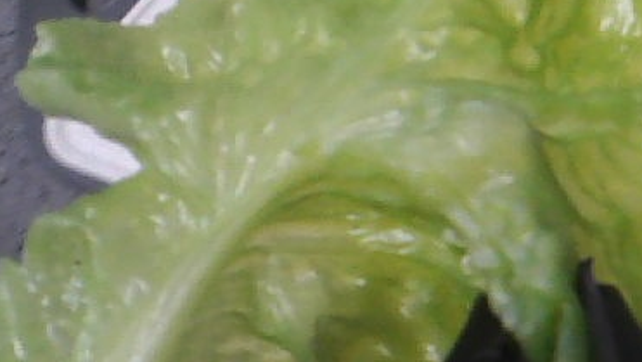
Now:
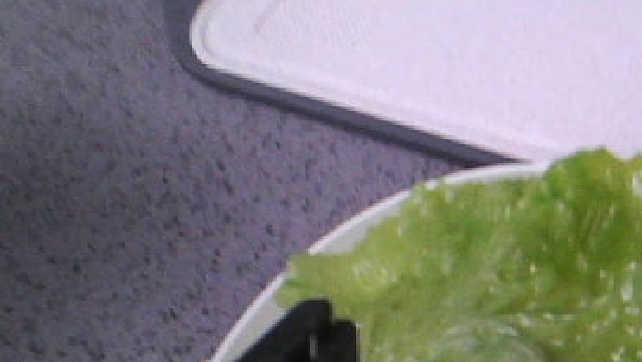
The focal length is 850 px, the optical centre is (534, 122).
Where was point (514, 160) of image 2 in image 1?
hidden
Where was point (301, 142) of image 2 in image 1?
hidden
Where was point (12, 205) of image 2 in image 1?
out of view
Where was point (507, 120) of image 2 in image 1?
hidden
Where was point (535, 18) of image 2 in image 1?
hidden
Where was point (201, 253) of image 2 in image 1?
out of view
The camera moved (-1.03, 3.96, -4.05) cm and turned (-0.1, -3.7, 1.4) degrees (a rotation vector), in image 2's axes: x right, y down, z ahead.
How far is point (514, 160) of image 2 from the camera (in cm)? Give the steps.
Same point in image 1: hidden, so can't triangulate
Depth ≈ 28.9 cm
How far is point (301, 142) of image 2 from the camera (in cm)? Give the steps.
Same point in image 1: hidden, so can't triangulate
Depth ≈ 31.8 cm
